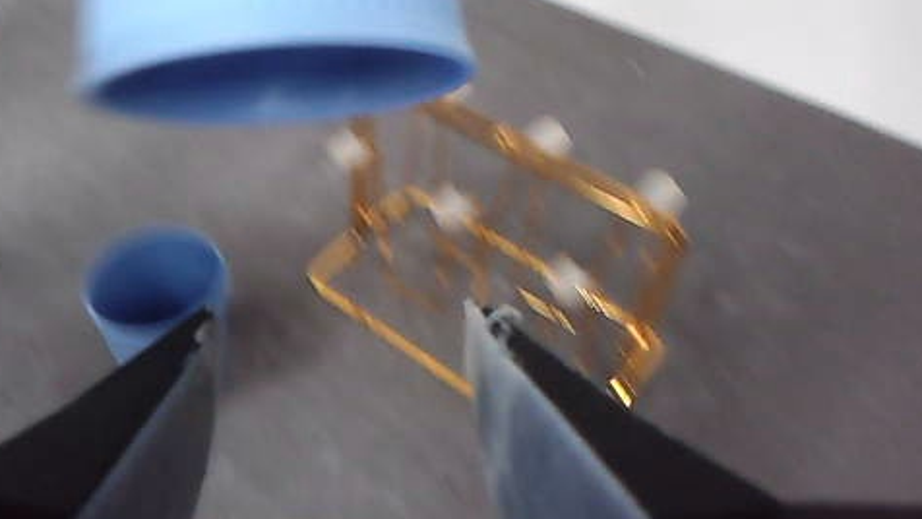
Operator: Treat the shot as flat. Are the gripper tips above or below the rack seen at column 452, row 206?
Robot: below
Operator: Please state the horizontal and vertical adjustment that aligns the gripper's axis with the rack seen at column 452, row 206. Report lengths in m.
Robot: right: 0.057 metres, down: 0.140 metres
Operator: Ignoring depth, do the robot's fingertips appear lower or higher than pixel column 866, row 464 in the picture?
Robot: higher
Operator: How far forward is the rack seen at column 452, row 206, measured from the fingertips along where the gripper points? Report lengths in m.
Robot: 0.359 metres
